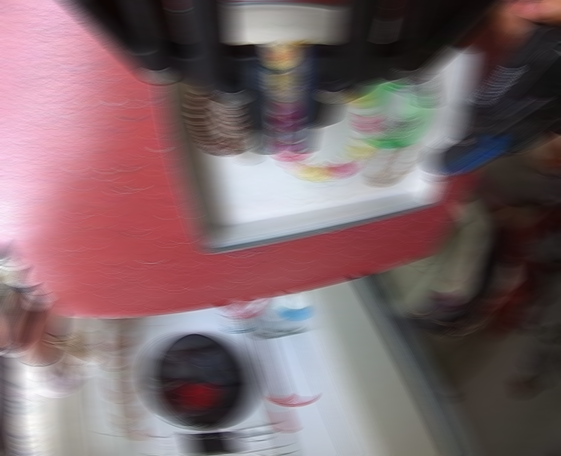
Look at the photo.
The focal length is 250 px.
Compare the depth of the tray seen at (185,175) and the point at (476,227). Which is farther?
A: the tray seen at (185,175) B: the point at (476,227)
B
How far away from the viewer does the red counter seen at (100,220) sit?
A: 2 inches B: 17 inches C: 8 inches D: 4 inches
C
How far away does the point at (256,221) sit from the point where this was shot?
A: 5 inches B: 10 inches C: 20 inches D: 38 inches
B
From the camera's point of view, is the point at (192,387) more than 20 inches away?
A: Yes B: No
A
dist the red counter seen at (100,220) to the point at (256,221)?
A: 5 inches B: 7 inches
B
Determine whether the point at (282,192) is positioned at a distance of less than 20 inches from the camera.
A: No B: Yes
B
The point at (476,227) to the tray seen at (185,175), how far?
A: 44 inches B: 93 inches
A
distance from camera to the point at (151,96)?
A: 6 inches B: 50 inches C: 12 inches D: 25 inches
A
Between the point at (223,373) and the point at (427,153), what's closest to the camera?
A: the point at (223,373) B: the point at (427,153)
B
